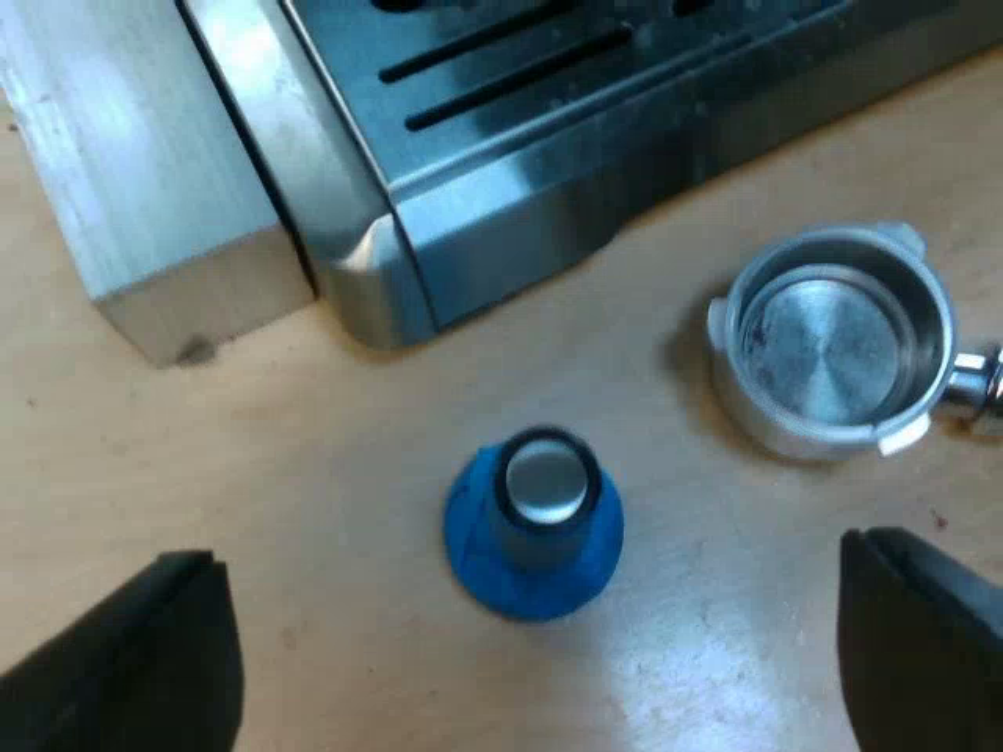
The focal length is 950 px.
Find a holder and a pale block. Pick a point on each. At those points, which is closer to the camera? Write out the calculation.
Holder: pixel (831, 337), depth ~ 27.1 cm
Pale block: pixel (141, 188), depth ~ 24.4 cm
Comparison: 24.4 < 27.1
Answer: pale block
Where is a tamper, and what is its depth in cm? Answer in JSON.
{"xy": [533, 525], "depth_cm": 20.6}
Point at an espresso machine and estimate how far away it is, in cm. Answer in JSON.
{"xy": [517, 141], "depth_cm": 24.5}
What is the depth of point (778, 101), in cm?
26.6
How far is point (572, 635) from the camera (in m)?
0.267
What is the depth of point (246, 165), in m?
0.246
